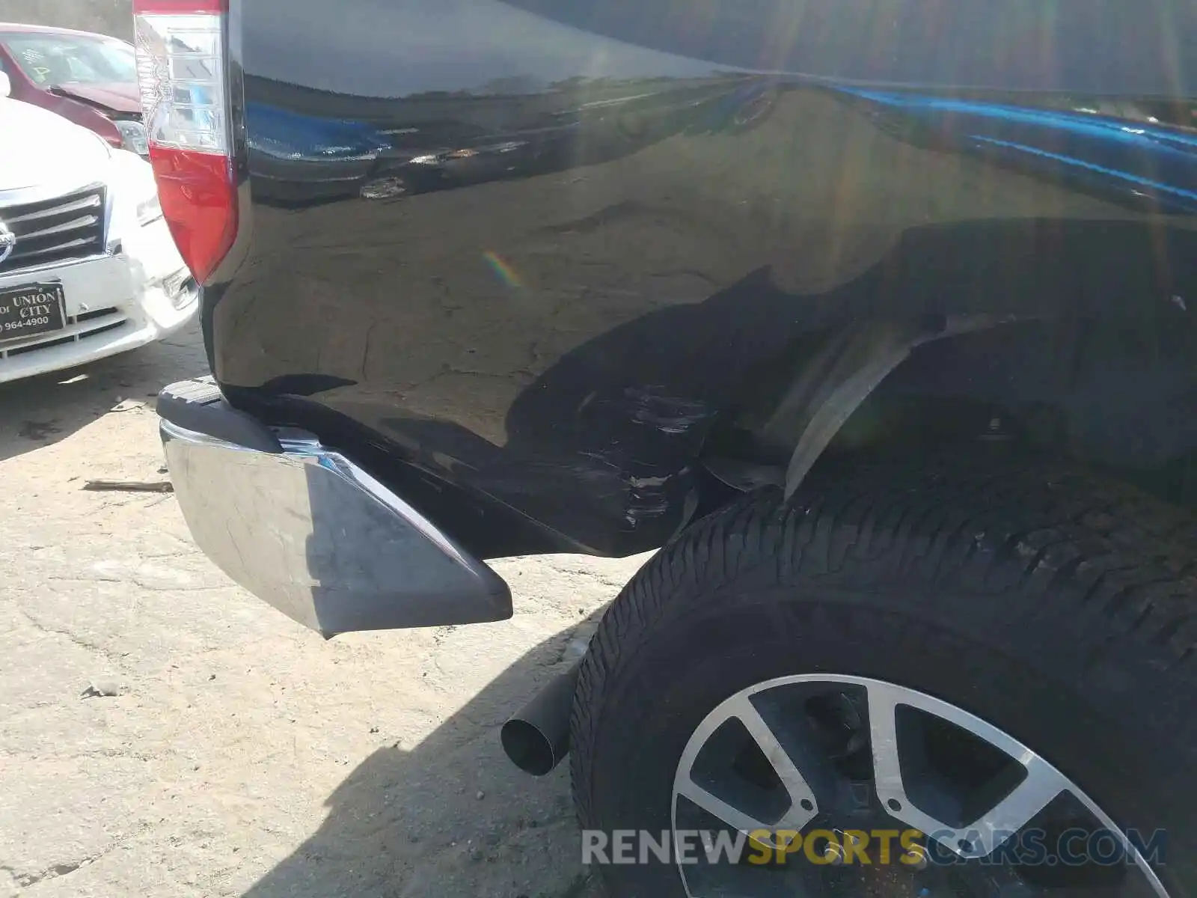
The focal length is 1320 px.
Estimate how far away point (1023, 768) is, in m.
1.18
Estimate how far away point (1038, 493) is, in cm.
121.6
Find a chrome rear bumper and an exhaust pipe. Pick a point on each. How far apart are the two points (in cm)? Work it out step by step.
Chrome rear bumper: pixel (322, 534), depth ≈ 141.6 cm
Exhaust pipe: pixel (542, 727), depth ≈ 154.8 cm
Offset in the image plane ≈ 33.0 cm
Depth offset = 154.8 − 141.6 = 13.2 cm
Total distance = √(offset in the image plane² + depth offset²) = √(33.0² + 13.2²) = 35.5 cm
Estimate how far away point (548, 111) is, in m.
1.20
